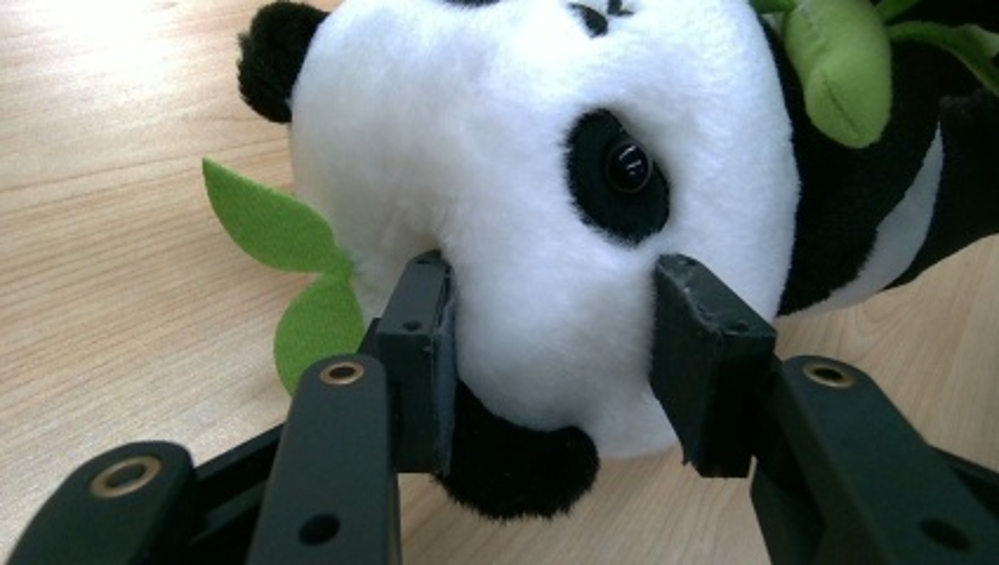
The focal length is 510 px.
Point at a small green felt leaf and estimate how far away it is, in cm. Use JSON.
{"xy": [321, 326], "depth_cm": 12.6}
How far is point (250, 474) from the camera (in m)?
0.069
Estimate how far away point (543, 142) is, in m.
0.103
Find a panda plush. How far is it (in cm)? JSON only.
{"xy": [559, 140], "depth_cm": 10.3}
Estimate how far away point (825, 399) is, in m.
0.064
